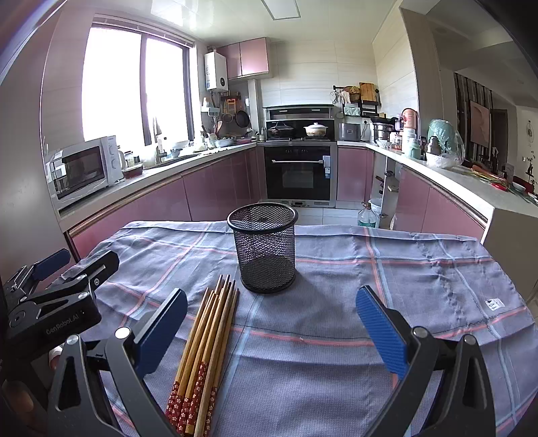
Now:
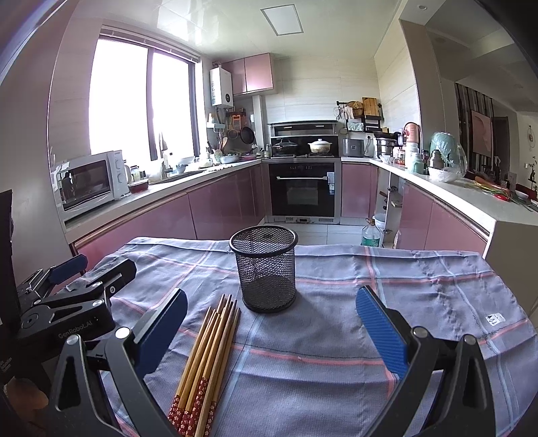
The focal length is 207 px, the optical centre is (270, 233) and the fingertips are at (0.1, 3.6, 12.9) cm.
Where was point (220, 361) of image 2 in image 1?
[220, 345]
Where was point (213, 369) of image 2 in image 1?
[212, 353]
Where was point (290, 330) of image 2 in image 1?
[290, 311]
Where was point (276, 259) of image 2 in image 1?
[274, 238]
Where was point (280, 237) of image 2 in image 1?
[279, 215]
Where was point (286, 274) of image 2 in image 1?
[286, 253]
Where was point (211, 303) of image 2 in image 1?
[208, 284]
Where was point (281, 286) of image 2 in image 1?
[280, 266]
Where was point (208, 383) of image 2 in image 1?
[208, 368]
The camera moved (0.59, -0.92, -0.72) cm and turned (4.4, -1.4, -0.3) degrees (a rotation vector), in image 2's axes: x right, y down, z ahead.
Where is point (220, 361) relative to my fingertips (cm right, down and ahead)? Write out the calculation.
In image 1: (220, 345)
Lens distortion: too large to triangulate
Depth ≈ 19.7 cm
Right of the camera ≈ -5.6 cm
Down from the camera ≈ 14.7 cm
Offset = (right, down, depth) - fingertips = (-5.6, 14.7, 19.7) - (0.1, 3.6, 12.9) = (-5.7, 11.1, 6.8) cm
Would the fingertips close on that exact spot? no
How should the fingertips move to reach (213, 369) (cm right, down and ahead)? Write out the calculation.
In image 1: (212, 353)
Lens distortion: too large to triangulate
Depth ≈ 18.3 cm
Right of the camera ≈ -6.3 cm
Down from the camera ≈ 14.9 cm
Offset = (right, down, depth) - fingertips = (-6.3, 14.9, 18.3) - (0.1, 3.6, 12.9) = (-6.4, 11.3, 5.4) cm
Would the fingertips close on that exact spot? no
